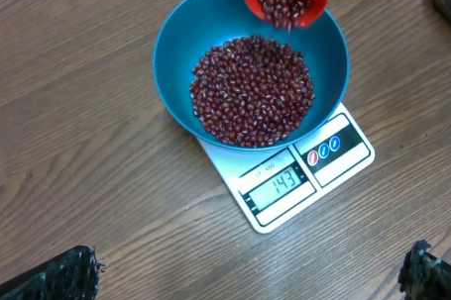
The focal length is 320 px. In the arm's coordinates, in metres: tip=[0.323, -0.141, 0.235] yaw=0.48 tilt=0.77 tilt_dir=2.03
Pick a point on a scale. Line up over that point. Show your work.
Scale: at (338, 156)
Spot straight below the gripper: (247, 259)
Offset right in the image ≈ 0.094 m
Offset up in the image ≈ 0.104 m
Image right, in the arm's axes = (cos(yaw), sin(yaw)) = (cos(0.48), sin(0.48)) = (0.887, 0.462)
Image up, in the arm's axes = (-sin(yaw), cos(yaw)) = (-0.462, 0.887)
Move = offset right * image right + offset up * image up = 0.094 * (0.887, 0.462) + 0.104 * (-0.462, 0.887) = (0.035, 0.136) m
Goal = tip + move = (0.323, -0.141) + (0.035, 0.136) = (0.358, -0.005) m
Distance to move = sqrt(0.035^2 + 0.136^2) = 0.140 m
Lined up before the move (within 0.02 m)? 0.140 >= 0.02, so no
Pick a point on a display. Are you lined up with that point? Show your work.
Display: at (276, 182)
Spot straight below the gripper: (247, 259)
Offset right in the image ≈ 0.029 m
Offset up in the image ≈ 0.075 m
Image right, in the arm's axes = (cos(yaw), sin(yaw)) = (cos(0.48), sin(0.48)) = (0.887, 0.462)
Image up, in the arm's axes = (-sin(yaw), cos(yaw)) = (-0.462, 0.887)
Move = offset right * image right + offset up * image up = 0.029 * (0.887, 0.462) + 0.075 * (-0.462, 0.887) = (-0.009, 0.080) m
Goal = tip + move = (0.323, -0.141) + (-0.009, 0.080) = (0.314, -0.061) m
Distance to move = sqrt((-0.009)^2 + 0.080^2) = 0.081 m
Lined up (within 0.02 m)? 0.081 >= 0.02, so no
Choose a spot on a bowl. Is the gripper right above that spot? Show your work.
Bowl: at (174, 53)
Spot straight below the gripper: (247, 259)
Offset right in the image ≈ -0.073 m
Offset up in the image ≈ 0.183 m
Image right, in the arm's axes = (cos(yaw), sin(yaw)) = (cos(0.48), sin(0.48)) = (0.887, 0.462)
Image up, in the arm's axes = (-sin(yaw), cos(yaw)) = (-0.462, 0.887)
Move = offset right * image right + offset up * image up = -0.073 * (0.887, 0.462) + 0.183 * (-0.462, 0.887) = (-0.149, 0.129) m
Goal = tip + move = (0.323, -0.141) + (-0.149, 0.129) = (0.174, -0.012) m
Distance to move = sqrt((-0.149)^2 + 0.129^2) = 0.197 m
Lined up (within 0.02 m)? 0.197 >= 0.02, so no
